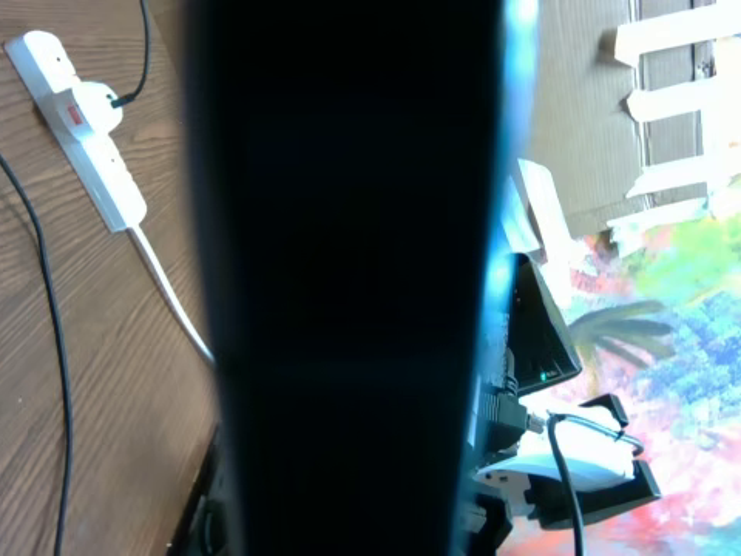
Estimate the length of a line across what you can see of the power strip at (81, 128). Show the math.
Actual size ≈ 6.6 cm
Opposite edges: (59, 141), (117, 108)
Size in pixels = √((117 - 59)² + (141 - 108)²) = 67 px
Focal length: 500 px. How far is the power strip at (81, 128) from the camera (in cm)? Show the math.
Distance = focal length · actual size / size in pixels = 500 · 6.6 / 67 = 49.3 cm
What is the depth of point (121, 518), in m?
0.446
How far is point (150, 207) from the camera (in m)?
0.640
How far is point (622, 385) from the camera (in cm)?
112.0
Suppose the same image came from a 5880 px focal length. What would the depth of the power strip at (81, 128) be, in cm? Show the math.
Distance = focal length · actual size / size in pixels = 5880 · 6.6 / 67 = 579.2 cm
